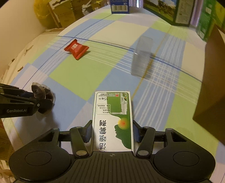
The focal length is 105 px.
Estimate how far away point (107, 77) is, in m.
0.22
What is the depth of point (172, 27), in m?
0.32
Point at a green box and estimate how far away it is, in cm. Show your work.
Location: (113, 120)
Opposite edges: (92, 121), (132, 121)
Size in pixels = 132 − 92 = 40 px
Physical size ≈ 4.9 cm
Distance = focal length × physical size ÷ size in pixels = 105 × 4.9 ÷ 40 = 12.9 cm
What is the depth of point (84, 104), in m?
0.19
